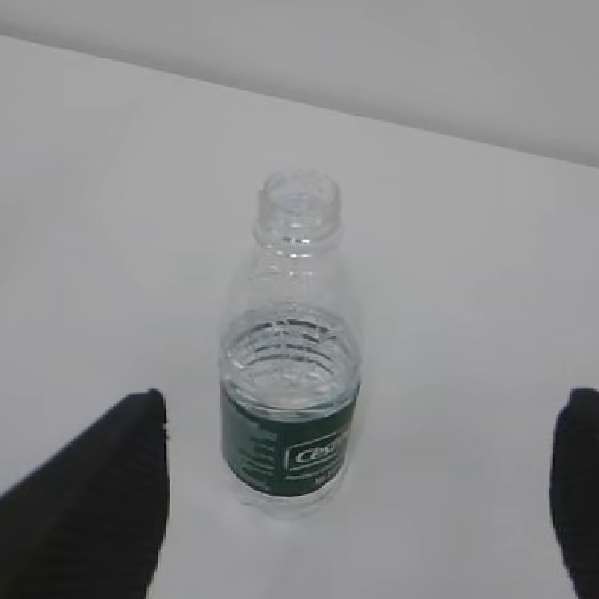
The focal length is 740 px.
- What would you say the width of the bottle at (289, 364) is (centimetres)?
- roughly 5.6 centimetres
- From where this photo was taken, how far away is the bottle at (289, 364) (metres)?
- roughly 0.295 metres
